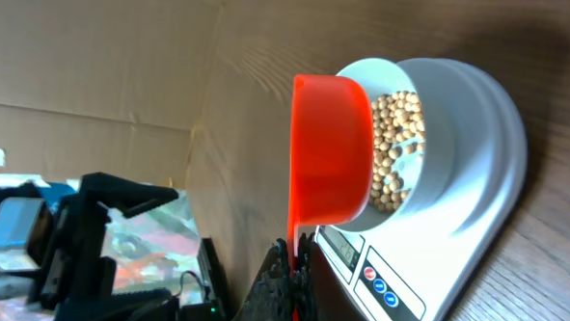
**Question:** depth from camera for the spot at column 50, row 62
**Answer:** around 77.9 cm

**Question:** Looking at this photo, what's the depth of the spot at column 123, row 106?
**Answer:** around 89.2 cm

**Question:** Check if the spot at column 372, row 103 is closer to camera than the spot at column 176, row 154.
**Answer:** yes

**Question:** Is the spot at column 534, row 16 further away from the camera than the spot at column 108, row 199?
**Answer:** no

